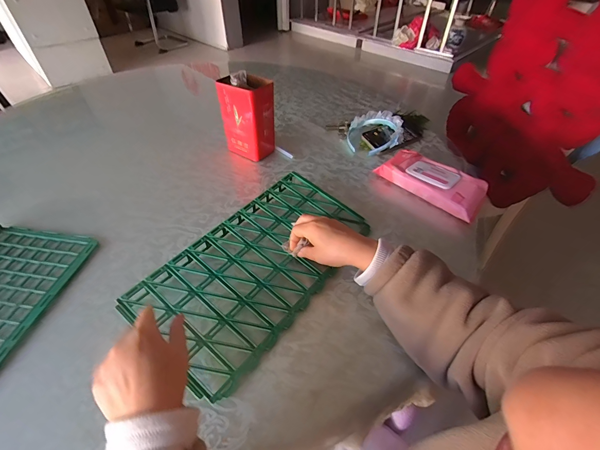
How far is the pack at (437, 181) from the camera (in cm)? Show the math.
Opposite edges: (389, 159), (481, 205)
True size ≈ 21.0 cm
Size in pixels = √((481 − 389)² + (205 − 159)²) = 103 px
Focal length ≈ 300 px
Depth = focal length × true size ÷ size in pixels = 300 × 21.0 ÷ 103 = 61.2 cm
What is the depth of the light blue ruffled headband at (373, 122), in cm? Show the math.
Opposite edges: (346, 134), (403, 134)
True size ≈ 14.0 cm
Size in pixels = 403 − 346 = 57 px
Depth = focal length × true size ÷ size in pixels = 300 × 14.0 ÷ 57 = 73.7 cm
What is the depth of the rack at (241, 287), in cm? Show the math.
Opposite edges: (186, 386), (368, 223)
True size ≈ 38.6 cm
Size in pixels = √((368 − 186)² + (386 − 223)²) = 244 px
Depth = focal length × true size ÷ size in pixels = 300 × 38.6 ÷ 244 = 47.5 cm
